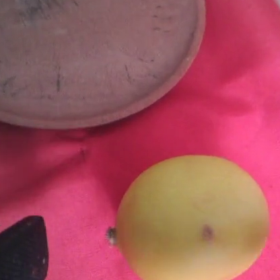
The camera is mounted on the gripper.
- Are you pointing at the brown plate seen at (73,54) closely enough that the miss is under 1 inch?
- No
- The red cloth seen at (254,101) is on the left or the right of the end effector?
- Right
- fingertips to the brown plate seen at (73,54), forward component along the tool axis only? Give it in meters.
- About 0.078 meters
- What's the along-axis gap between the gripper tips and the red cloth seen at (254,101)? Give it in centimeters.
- About 7.9 centimeters
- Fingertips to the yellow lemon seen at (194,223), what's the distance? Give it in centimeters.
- About 1.2 centimeters
